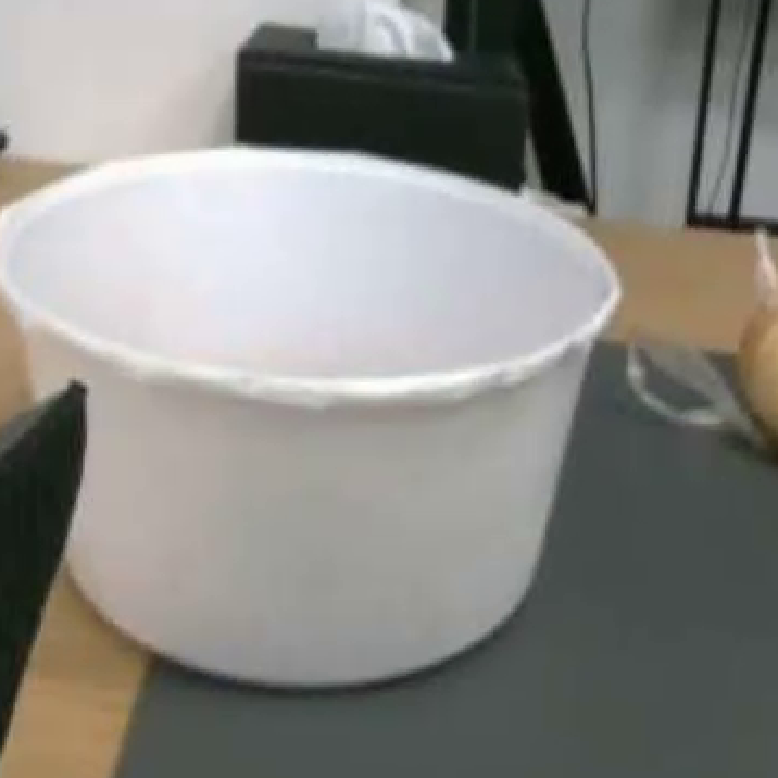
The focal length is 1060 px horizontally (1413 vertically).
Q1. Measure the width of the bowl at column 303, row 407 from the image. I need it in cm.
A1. 17.7 cm

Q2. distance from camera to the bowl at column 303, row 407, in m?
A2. 0.294 m

